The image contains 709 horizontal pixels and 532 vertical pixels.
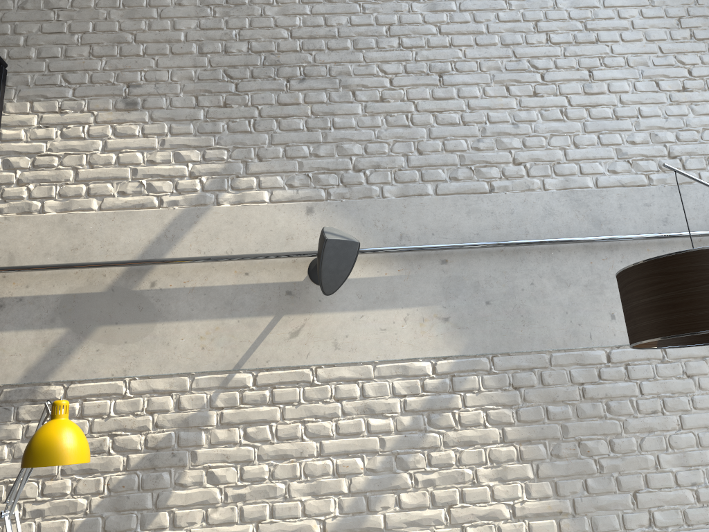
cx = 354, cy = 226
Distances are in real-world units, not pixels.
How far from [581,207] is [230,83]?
1.89 m

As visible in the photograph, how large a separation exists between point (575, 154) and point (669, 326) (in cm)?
133

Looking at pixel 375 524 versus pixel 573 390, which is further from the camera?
pixel 573 390

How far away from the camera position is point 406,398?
2729 mm

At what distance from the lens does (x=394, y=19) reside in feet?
10.9

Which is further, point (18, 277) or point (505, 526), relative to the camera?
point (18, 277)

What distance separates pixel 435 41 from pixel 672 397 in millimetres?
2109

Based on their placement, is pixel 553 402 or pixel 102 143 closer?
pixel 553 402

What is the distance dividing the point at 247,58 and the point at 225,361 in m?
1.56

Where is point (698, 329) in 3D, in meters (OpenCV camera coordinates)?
(1.09, 0.33, 1.94)

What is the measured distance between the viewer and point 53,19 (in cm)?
323

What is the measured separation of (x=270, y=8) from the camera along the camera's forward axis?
3.32 meters

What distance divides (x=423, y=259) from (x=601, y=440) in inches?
44.1

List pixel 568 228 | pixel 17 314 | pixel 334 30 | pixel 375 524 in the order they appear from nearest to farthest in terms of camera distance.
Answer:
pixel 375 524 → pixel 17 314 → pixel 568 228 → pixel 334 30

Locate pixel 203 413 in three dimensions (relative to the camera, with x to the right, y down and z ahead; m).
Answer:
(-0.66, 0.82, 2.66)

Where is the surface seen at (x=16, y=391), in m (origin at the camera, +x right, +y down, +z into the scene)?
(-1.46, 0.72, 2.65)

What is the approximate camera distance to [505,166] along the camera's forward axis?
10.2ft

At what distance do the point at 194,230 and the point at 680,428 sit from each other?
2403 millimetres

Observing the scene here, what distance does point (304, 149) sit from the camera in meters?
3.07

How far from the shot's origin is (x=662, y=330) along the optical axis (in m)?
2.03

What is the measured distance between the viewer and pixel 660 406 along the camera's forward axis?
109 inches

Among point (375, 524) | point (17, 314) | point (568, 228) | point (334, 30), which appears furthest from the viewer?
point (334, 30)

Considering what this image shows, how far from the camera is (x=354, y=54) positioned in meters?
3.26
